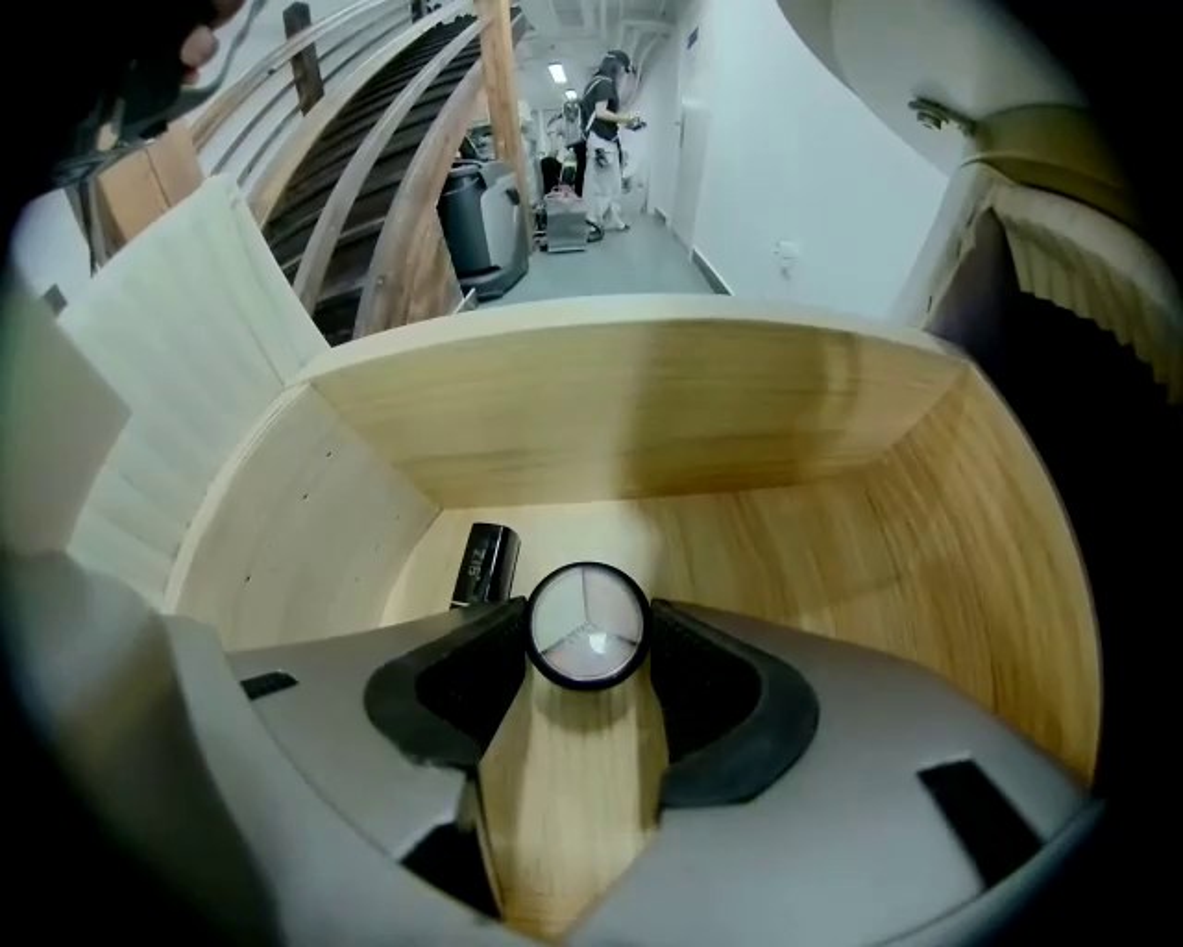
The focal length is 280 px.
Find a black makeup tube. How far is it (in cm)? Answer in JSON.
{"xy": [485, 565], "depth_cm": 11.7}
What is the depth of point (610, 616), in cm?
9.5
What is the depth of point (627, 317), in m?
0.06
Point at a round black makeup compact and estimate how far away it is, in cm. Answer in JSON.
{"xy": [588, 622], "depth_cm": 9.4}
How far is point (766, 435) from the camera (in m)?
0.10
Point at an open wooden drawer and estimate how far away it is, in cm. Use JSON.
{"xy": [647, 417], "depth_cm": 9.2}
